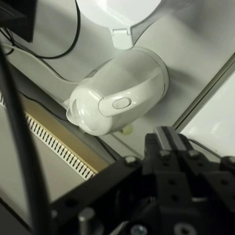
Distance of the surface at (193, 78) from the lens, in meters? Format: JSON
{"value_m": 0.611}
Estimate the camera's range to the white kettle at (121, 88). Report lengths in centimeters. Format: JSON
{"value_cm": 49.6}
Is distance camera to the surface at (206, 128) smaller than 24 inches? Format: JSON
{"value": true}
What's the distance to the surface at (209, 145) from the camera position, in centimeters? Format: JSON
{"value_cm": 46.9}
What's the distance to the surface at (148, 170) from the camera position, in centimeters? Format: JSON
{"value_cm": 12.0}
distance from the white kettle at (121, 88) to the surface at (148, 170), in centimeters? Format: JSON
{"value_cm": 38.6}
